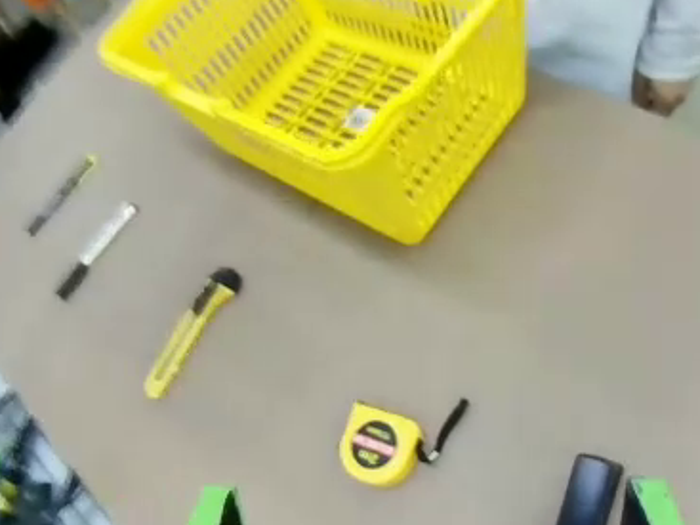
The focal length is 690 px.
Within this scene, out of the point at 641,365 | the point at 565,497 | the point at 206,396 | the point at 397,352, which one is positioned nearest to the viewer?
the point at 565,497

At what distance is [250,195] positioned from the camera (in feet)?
2.355

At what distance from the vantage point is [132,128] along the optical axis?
2.803 feet

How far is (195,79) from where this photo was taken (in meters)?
0.698

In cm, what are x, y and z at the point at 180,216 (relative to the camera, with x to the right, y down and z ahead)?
(-18.6, -5.0, 74.4)

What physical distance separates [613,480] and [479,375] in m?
0.147

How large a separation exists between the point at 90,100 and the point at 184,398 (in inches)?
19.95

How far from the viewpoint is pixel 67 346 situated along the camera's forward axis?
727mm

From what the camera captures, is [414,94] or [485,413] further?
[485,413]

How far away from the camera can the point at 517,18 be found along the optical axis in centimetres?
52.4

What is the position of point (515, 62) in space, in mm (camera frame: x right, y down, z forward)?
(139, -173, 566)

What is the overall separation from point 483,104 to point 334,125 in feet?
0.661

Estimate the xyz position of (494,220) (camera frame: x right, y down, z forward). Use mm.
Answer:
(126, -37, 598)

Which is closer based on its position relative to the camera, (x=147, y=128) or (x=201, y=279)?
(x=201, y=279)

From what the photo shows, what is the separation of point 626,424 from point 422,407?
161 mm

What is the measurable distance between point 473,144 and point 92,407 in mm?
458

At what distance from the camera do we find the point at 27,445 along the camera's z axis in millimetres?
876

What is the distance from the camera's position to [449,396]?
1.771ft

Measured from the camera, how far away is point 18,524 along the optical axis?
804mm

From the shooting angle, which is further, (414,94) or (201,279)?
(201,279)

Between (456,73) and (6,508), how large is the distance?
0.787 metres

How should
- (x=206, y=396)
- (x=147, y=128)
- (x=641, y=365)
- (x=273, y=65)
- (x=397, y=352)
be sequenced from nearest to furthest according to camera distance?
(x=641, y=365) < (x=397, y=352) < (x=206, y=396) < (x=273, y=65) < (x=147, y=128)

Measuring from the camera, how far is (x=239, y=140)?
623 millimetres
